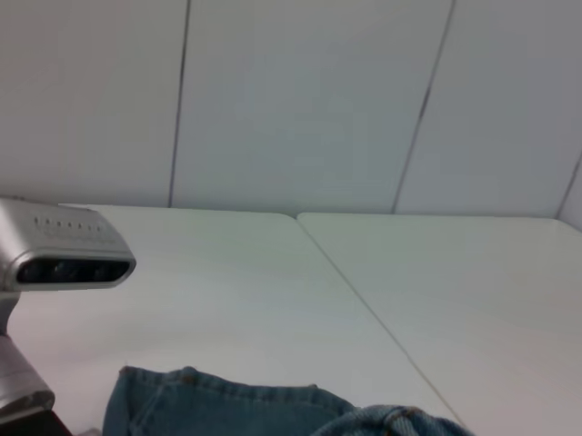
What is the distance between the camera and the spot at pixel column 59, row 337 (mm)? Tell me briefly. In camera coordinates, the spot at pixel column 59, row 337 has a depth of 504 mm.
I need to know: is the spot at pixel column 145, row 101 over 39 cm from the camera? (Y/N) Y.
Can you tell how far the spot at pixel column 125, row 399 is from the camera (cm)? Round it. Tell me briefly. The spot at pixel column 125, row 399 lies at roughly 44 cm from the camera.
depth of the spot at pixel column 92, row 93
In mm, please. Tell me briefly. The spot at pixel column 92, row 93 appears at a camera distance of 695 mm.
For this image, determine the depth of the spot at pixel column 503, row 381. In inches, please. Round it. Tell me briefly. From the lens, the spot at pixel column 503, row 381 is about 23 in away.
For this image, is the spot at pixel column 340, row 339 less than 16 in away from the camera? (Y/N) N.
